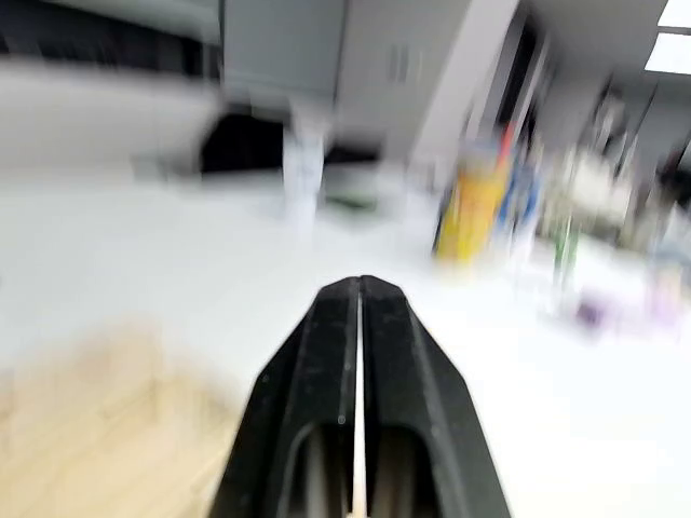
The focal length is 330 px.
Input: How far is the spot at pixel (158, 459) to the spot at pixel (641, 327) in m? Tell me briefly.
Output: Around 0.555m, point to point.
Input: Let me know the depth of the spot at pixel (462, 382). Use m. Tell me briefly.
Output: Maybe 0.064m.
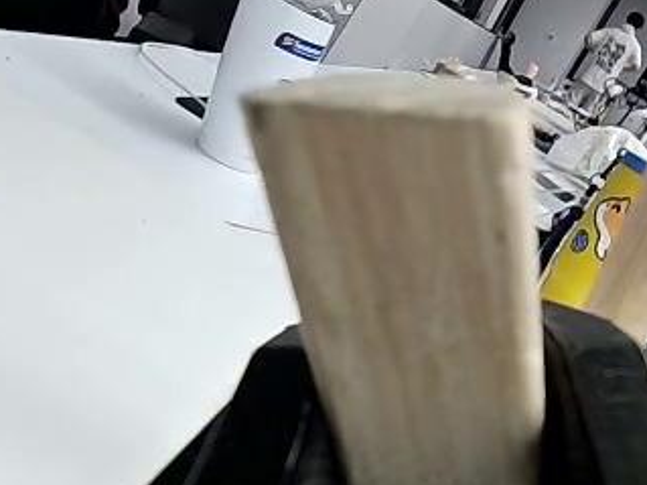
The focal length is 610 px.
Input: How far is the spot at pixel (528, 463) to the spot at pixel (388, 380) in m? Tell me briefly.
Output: Around 0.018m, point to point.
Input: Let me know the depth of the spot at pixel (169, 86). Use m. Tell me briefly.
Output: Maybe 0.727m.
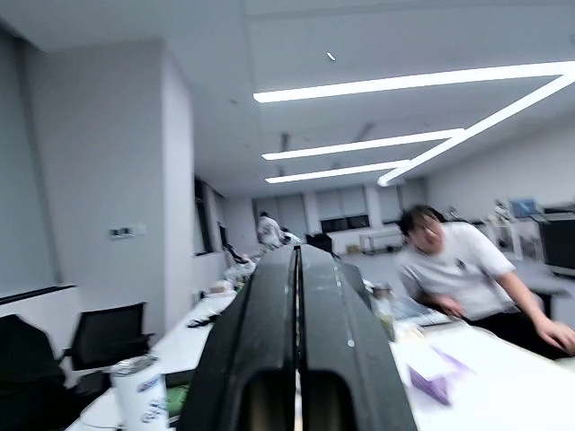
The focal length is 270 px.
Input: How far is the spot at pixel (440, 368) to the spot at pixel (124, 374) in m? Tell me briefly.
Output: Around 0.626m, point to point.
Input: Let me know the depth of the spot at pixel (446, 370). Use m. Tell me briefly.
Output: Maybe 0.558m.
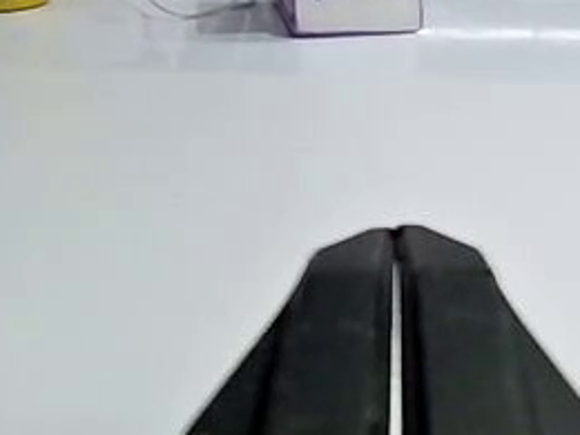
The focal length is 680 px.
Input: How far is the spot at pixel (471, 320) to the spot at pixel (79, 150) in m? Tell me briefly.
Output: Around 0.283m, point to point.
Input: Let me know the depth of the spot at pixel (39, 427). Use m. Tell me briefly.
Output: Maybe 0.182m.
